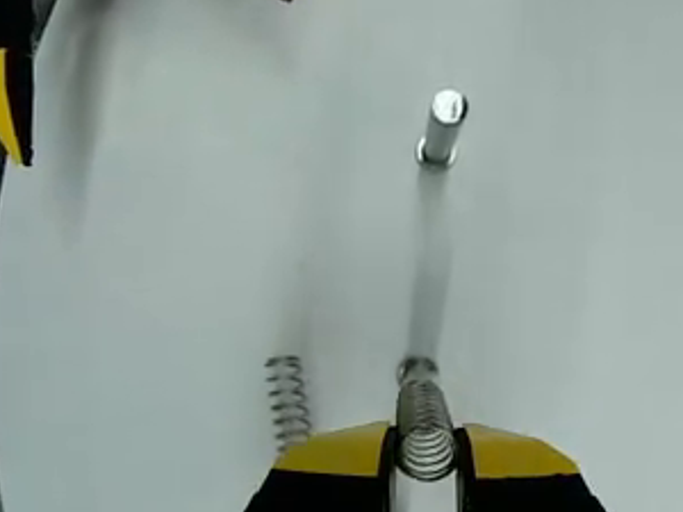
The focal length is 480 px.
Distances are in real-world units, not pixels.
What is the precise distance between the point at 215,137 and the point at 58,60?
0.121 m

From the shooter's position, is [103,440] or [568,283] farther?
[103,440]

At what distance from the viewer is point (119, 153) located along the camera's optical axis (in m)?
0.215

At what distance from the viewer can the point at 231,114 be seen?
8.25 inches

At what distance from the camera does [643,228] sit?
18.6 centimetres

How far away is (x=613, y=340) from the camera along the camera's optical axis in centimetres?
18.5

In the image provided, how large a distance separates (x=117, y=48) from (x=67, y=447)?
209 millimetres

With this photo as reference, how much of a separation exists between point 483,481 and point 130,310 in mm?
179

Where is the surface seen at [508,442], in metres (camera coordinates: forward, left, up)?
(0.098, -0.036, -0.043)

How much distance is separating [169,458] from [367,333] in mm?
114

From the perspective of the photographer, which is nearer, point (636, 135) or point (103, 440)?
point (636, 135)

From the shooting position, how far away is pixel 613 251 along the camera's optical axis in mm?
187

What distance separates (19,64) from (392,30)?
0.544 ft

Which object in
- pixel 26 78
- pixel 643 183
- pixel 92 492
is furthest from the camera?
pixel 92 492

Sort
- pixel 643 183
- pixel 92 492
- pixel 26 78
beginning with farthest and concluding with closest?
pixel 92 492 → pixel 643 183 → pixel 26 78

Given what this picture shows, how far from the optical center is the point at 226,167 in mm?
208

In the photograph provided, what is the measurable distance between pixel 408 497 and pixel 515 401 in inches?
2.48

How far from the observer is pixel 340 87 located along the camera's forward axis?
20.4cm

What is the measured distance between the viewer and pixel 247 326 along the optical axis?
0.204 m

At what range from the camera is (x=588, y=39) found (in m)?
0.192

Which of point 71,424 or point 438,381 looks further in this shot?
point 71,424

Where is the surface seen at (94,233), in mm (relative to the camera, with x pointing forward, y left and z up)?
(215, 122, 9)

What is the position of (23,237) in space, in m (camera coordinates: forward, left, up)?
(0.221, 0.174, 0.006)
